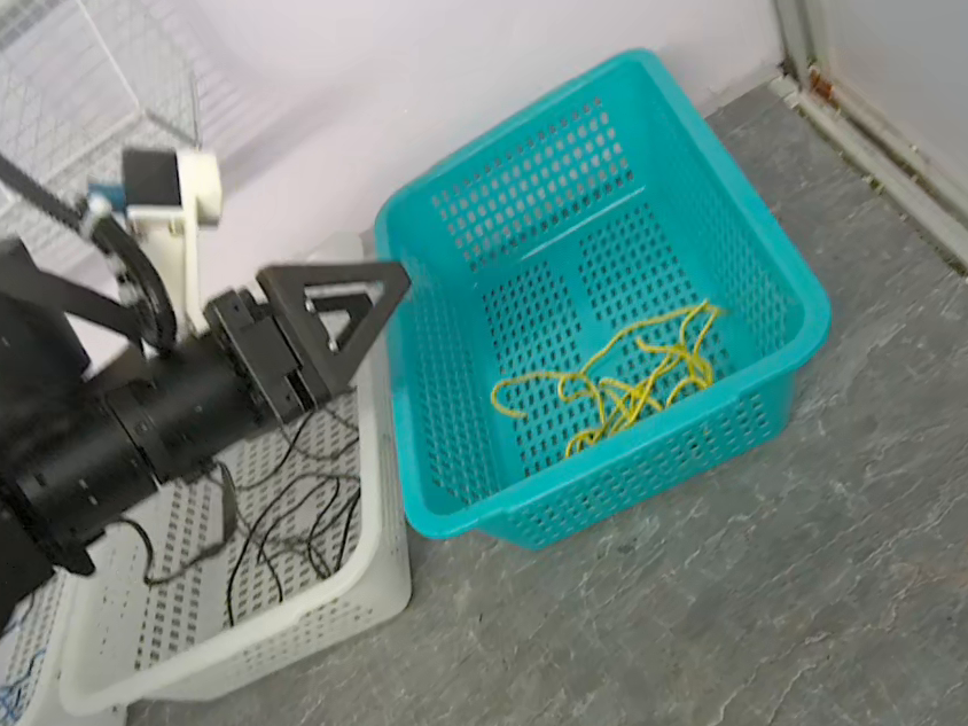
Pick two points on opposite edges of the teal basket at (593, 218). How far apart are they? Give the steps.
True span ~ 26.0 cm
Edges: (395, 415), (765, 206)
Span in pixels = sqrt((765 - 395)**2 + (415 - 206)**2) = 425 px
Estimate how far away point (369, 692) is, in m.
0.54
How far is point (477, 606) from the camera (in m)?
0.53
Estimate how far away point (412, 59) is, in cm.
66.3
